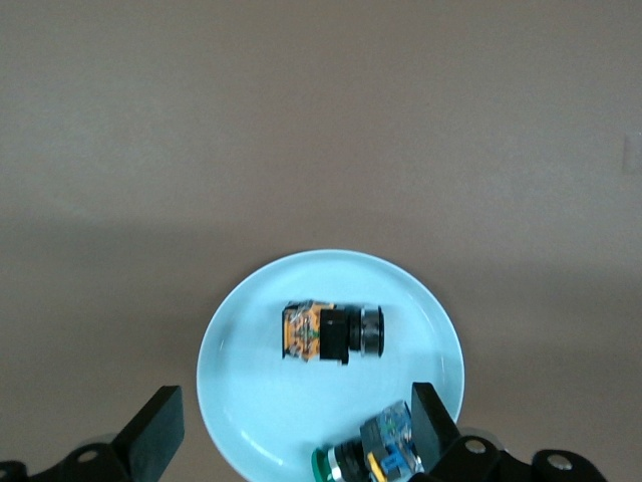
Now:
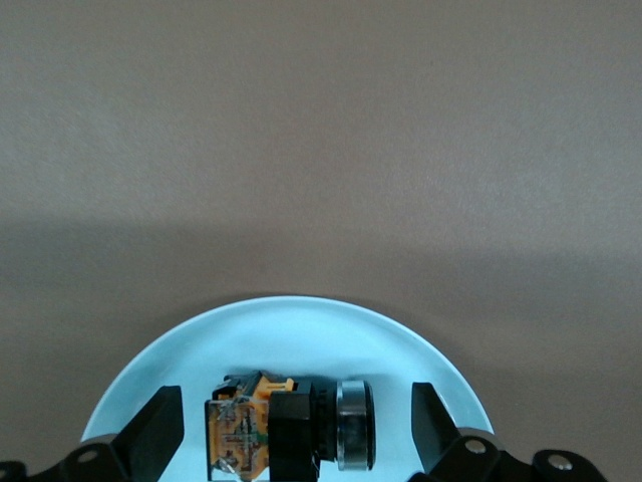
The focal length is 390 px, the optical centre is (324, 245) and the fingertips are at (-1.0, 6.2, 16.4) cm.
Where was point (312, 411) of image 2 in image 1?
[346, 320]
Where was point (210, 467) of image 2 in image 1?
[283, 351]
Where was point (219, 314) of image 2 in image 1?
[287, 261]
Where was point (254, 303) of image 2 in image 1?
[310, 254]
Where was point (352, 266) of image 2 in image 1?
[372, 234]
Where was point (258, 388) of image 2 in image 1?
[313, 305]
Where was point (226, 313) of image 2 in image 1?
[291, 260]
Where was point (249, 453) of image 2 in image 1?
[307, 342]
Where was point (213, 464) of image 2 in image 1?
[285, 349]
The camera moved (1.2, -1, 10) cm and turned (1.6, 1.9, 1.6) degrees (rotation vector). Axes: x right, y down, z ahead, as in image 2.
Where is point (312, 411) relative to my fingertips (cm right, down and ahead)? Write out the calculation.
Match in image 1: (346, 320)
Lens distortion: small
Corrected for the turn = (346, 320) rotated by (-1.6, -1.9, -1.6) degrees = (335, 331)
Shift in y = 331 - 411 = -80 px
Pixels from centre = 331 - 245 = 86 px
Depth = (focal length * move down - pixels from centre * move ahead) / shift = (390 * (-1) - 86 * 10) / (-80) = (-390 - 860) / (-80) = -1250 / (-80) = 15.6 cm
Right of the camera = (x - centre x) * depth / focal length = (312 - 324) * 15.6 / 390 = -0.5 cm
Down from the camera = (y - centre y) * depth / focal length = (411 - 245) * 15.6 / 390 = 6.6 cm
Offset = (right, down, depth) - fingertips = (-0.5, 6.6, 15.6) - (-1.0, 6.2, 16.4) = (0.5, 0.4, -0.8) cm
Between the fingers? yes
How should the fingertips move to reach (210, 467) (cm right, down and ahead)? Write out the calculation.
Match in image 1: (283, 351)
Lens distortion: small
Corrected for the turn = (283, 351) rotated by (-1.6, -1.9, -1.6) degrees = (273, 365)
Shift in y = 365 - 467 = -102 px
Pixels from centre = 365 - 245 = 120 px
Depth = (focal length * move down - pixels from centre * move ahead) / shift = (390 * (-1) - 120 * 10) / (-102) = (-390 - 1200) / (-102) = -1590 / (-102) = 15.6 cm
Right of the camera = (x - centre x) * depth / focal length = (210 - 324) * 15.6 / 390 = -4.6 cm
Down from the camera = (y - centre y) * depth / focal length = (467 - 245) * 15.6 / 390 = 8.9 cm
Offset = (right, down, depth) - fingertips = (-4.6, 8.9, 15.6) - (-1.0, 6.2, 16.4) = (-3.6, 2.7, -0.8) cm
Between the fingers? no
